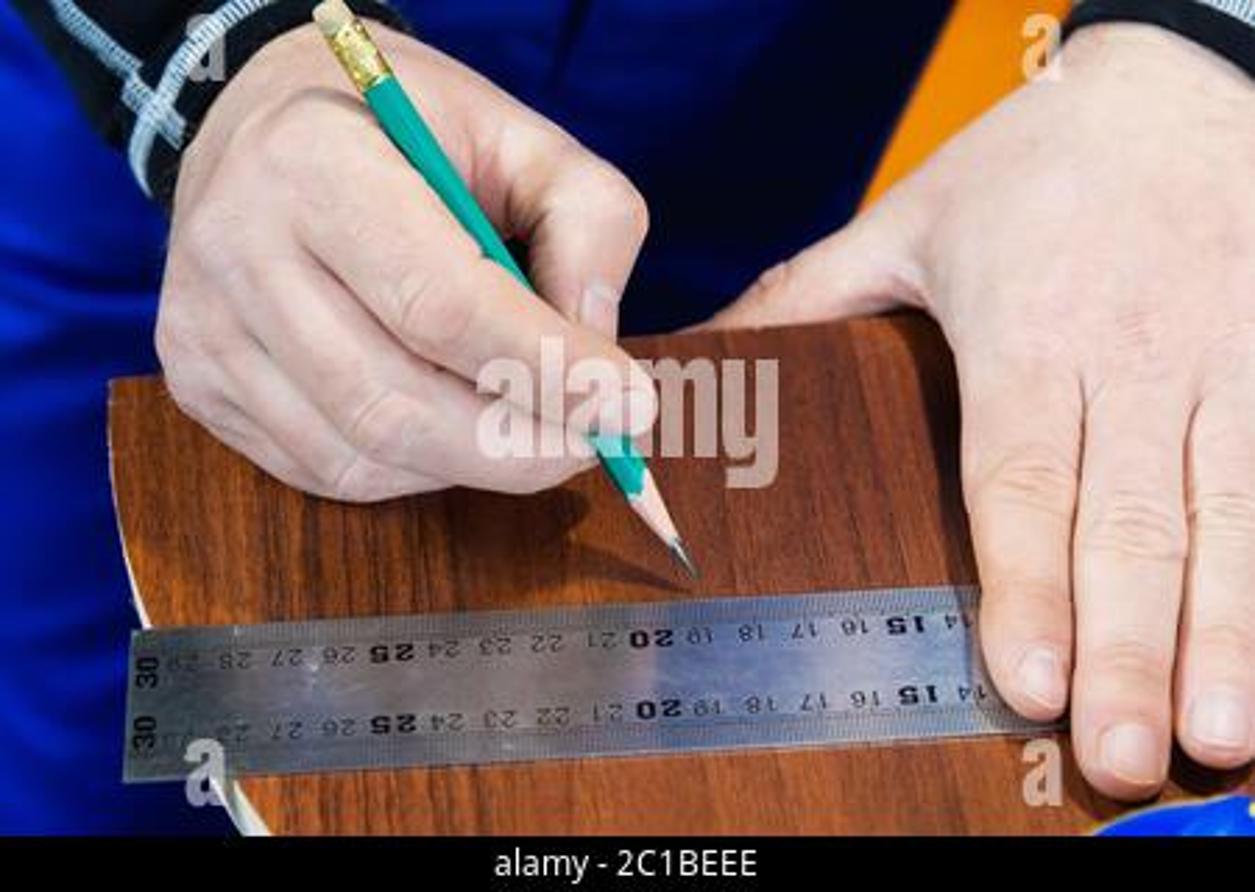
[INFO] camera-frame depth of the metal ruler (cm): 50.6
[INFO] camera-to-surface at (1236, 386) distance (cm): 54.3
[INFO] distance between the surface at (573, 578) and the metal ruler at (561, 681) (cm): 2.7
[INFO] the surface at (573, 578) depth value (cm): 52.5
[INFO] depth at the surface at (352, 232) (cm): 49.6
